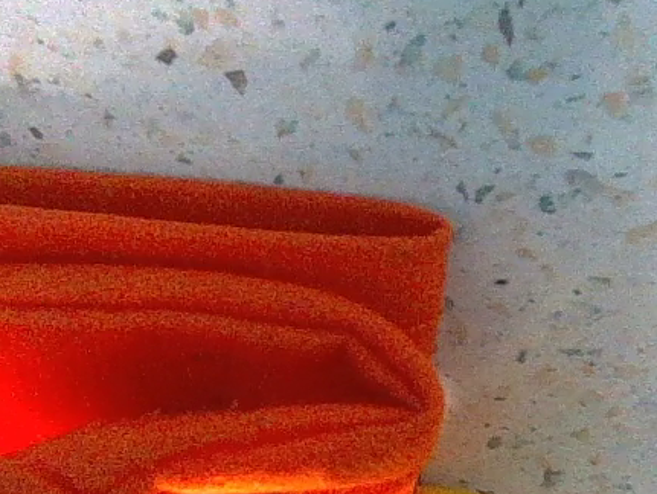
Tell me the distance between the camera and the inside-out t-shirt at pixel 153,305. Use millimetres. 72
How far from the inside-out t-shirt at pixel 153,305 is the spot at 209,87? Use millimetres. 27
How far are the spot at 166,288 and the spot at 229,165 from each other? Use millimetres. 17
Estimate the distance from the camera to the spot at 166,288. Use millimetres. 72
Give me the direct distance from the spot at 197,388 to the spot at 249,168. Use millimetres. 28
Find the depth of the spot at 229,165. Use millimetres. 73
